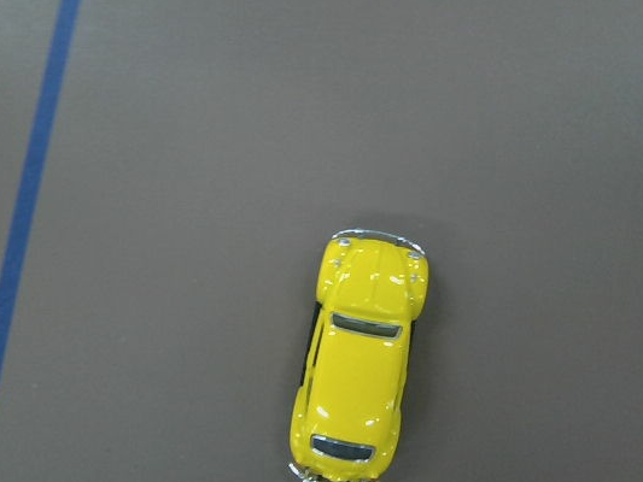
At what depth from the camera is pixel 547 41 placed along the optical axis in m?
0.269

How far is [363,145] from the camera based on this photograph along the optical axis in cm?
26.9

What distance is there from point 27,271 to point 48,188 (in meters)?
0.041

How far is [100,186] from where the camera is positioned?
270mm

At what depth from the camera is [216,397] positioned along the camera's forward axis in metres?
0.264

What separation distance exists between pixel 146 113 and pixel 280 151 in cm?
6.8

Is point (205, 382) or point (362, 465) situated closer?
point (362, 465)

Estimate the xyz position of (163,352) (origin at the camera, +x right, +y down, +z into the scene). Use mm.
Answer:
(-75, 53, 265)

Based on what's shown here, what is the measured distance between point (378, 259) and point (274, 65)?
109 mm

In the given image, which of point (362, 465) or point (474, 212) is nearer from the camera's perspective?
point (362, 465)

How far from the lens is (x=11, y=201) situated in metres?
0.271

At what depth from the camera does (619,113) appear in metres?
0.266

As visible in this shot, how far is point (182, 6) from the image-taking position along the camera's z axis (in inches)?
10.80

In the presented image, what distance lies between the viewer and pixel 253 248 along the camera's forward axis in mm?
267

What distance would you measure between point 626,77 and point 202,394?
25.3 cm

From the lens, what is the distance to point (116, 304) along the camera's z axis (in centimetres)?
26.7

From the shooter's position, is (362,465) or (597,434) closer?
(362,465)

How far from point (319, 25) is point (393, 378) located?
6.70 inches

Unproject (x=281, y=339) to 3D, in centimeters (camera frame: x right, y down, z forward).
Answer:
(-1.9, 4.6, 26.5)

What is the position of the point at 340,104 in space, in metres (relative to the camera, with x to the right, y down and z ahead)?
(0.009, -0.066, 0.270)

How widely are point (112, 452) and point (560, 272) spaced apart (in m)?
0.226
